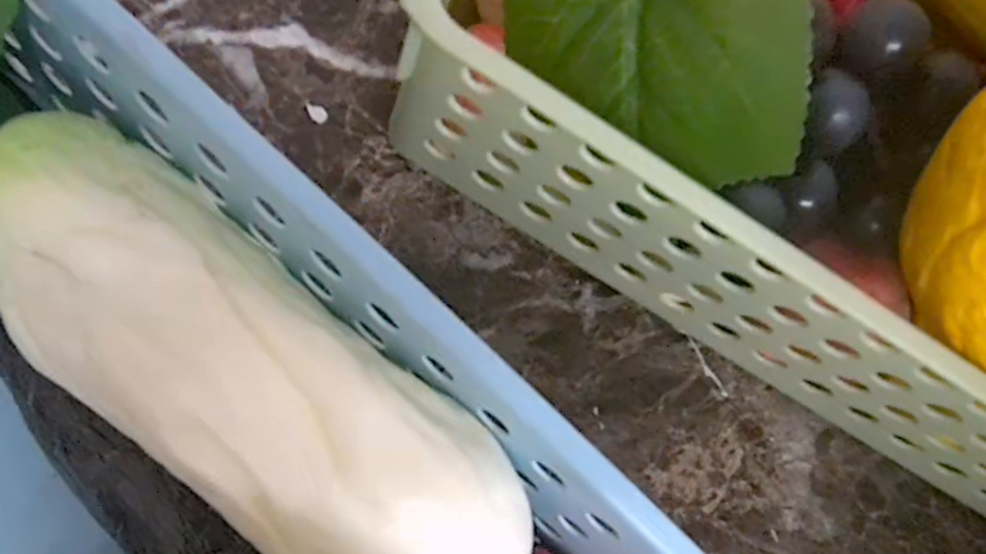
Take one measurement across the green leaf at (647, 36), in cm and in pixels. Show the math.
True size ~ 6.7 cm
Edges: (508, 36), (809, 36)
Size in pixels = 809 - 508 = 301 px
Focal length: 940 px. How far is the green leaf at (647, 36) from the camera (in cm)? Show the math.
Distance from the camera = focal length * true size / size in pixels = 940 * 6.7 / 301 = 20.9 cm
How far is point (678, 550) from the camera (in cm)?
17.9
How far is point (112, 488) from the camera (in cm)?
20.6
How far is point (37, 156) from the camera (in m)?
0.178
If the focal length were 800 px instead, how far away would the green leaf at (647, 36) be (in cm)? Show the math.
Distance from the camera = focal length * true size / size in pixels = 800 * 6.7 / 301 = 17.8 cm
